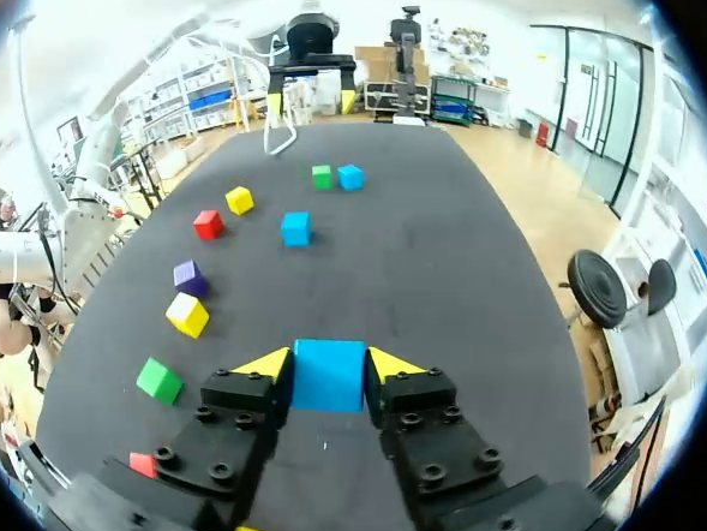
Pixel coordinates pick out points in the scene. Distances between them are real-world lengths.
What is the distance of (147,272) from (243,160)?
36.2 centimetres

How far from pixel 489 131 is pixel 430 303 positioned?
4.133 metres

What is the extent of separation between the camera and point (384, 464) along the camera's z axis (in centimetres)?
14.8

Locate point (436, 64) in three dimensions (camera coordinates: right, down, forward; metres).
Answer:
(1.440, -3.289, 3.043)

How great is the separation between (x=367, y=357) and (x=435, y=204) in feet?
1.071

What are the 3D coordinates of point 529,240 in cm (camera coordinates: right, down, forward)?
(122.1, -15.9, 143.7)

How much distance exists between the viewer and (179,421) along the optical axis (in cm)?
15.7

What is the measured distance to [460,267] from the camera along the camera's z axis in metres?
0.285

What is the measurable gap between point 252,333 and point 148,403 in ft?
0.467

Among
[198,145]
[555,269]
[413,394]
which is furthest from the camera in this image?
[198,145]

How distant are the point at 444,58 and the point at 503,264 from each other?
4529 mm

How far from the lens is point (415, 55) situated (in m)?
2.756

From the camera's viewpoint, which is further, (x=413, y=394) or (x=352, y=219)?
(x=352, y=219)

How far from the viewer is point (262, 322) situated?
9.35 inches

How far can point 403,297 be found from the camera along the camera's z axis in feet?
0.848

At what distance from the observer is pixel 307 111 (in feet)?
9.828

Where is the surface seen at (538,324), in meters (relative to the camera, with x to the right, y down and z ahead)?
(0.208, 0.067, 0.223)

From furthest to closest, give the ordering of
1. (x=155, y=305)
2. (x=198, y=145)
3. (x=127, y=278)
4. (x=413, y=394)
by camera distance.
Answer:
(x=198, y=145) > (x=127, y=278) > (x=155, y=305) > (x=413, y=394)

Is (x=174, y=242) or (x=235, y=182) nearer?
(x=174, y=242)

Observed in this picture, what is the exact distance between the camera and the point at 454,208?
368 millimetres

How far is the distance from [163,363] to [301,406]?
8.15 inches

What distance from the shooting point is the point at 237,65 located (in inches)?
117.70

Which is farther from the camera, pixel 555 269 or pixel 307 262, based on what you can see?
pixel 555 269
